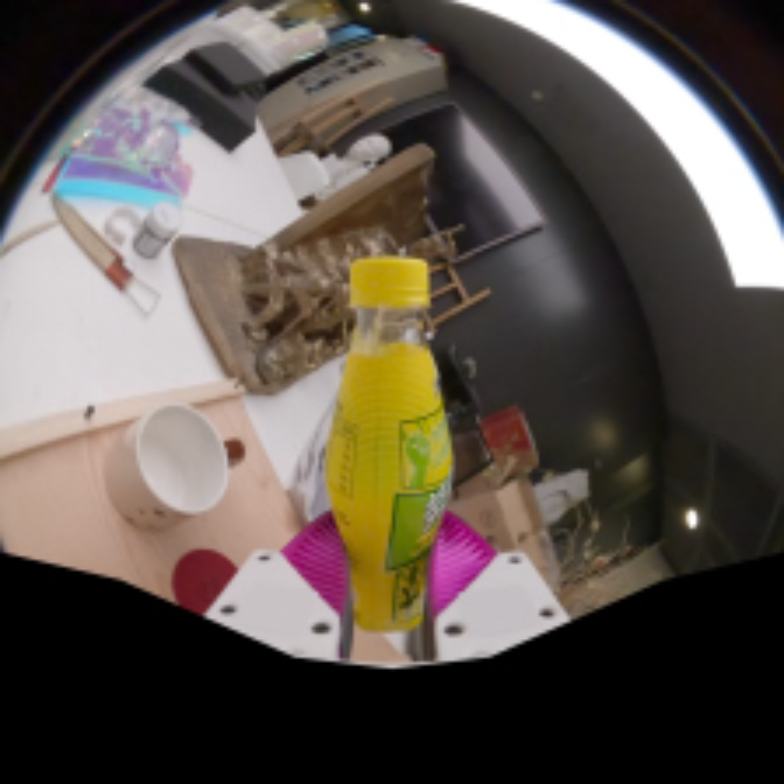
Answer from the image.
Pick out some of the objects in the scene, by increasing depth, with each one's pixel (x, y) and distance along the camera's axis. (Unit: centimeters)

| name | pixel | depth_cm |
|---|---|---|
| red round coaster | [197, 579] | 19.8 |
| white mug | [173, 463] | 22.7 |
| brown decorative sculpture | [274, 313] | 39.3 |
| cardboard box | [509, 516] | 72.3 |

